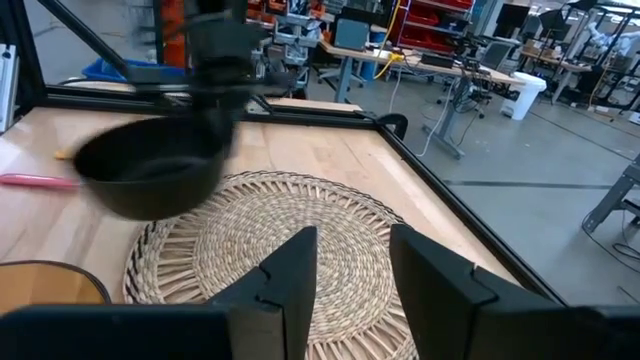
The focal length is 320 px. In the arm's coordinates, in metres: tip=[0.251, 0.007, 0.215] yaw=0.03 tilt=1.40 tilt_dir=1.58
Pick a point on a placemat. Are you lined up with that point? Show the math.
Placemat: at (252, 232)
Spot straight below the gripper: below the picture
Offset right in the picture ≈ -0.071 m
Offset up in the picture ≈ 0.248 m
Picture right, in the arm's axes = (cos(yaw), sin(yaw)) = (cos(0.03), sin(0.03)) = (1.000, 0.030)
Picture up, in the arm's axes = (-sin(yaw), cos(yaw)) = (-0.030, 1.000)
Move = offset right × picture right + offset up × picture up = -0.071 × (1.000, 0.030) + 0.248 × (-0.030, 1.000) = (-0.078, 0.246) m
New position = tip + move = (0.251, 0.007) + (-0.078, 0.246) = (0.173, 0.253) m
Distance to move = √((-0.078)² + 0.246²) = 0.258 m
Lined up (within 0.02 m)? 0.258 ≥ 0.02, so no
